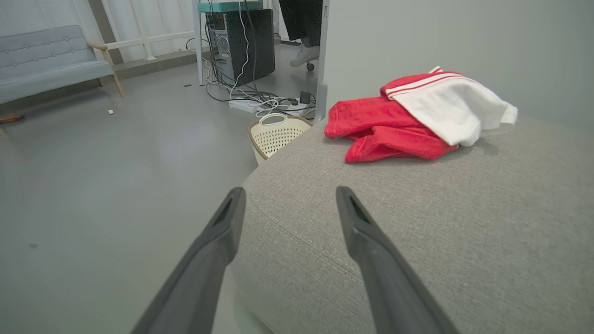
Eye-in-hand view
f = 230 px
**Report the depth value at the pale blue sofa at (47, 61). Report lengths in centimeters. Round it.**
125 cm

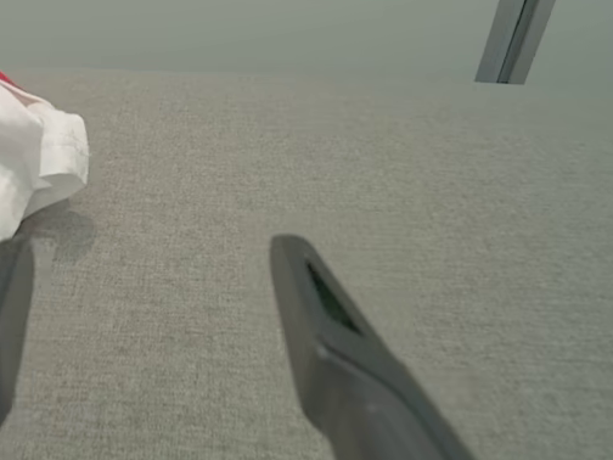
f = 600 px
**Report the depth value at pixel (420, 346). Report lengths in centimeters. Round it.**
24 cm

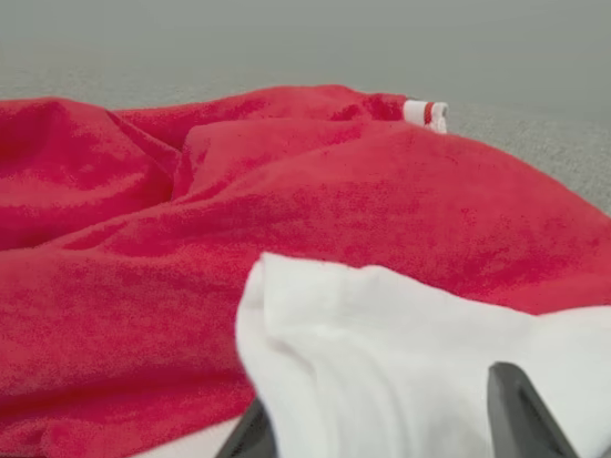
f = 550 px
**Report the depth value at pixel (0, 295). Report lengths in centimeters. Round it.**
12 cm

